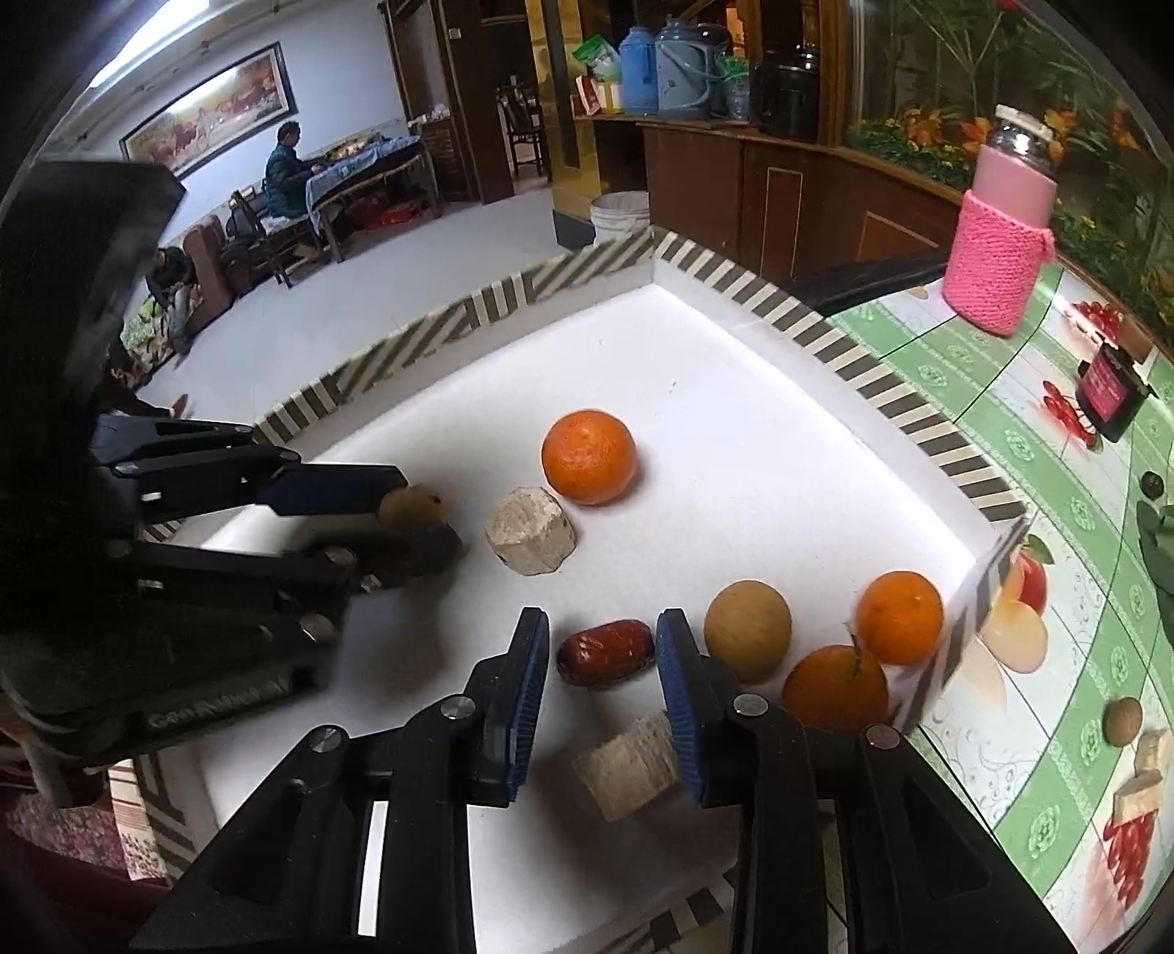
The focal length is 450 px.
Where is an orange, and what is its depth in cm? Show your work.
Position in the image: (588, 448)
Edge pixels: (546, 435), (632, 478)
Size in pixels = sqrt((632 - 546)^2 + (478 - 435)^2) = 96 px
True size ≈ 3.2 cm
Depth = focal length * true size / size in pixels = 450 * 3.2 / 96 = 15.0 cm
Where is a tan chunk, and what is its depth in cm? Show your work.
Position in the image: (527, 531)
Edge pixels: (500, 502), (561, 563)
Size in pixels = sqrt((561 - 500)^2 + (563 - 502)^2) = 86 px
True size ≈ 2.7 cm
Depth = focal length * true size / size in pixels = 450 * 2.7 / 86 = 14.1 cm
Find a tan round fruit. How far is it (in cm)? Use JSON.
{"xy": [748, 617], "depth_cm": 11.4}
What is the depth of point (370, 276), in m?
2.236
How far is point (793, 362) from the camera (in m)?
0.180
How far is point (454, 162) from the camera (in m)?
2.608
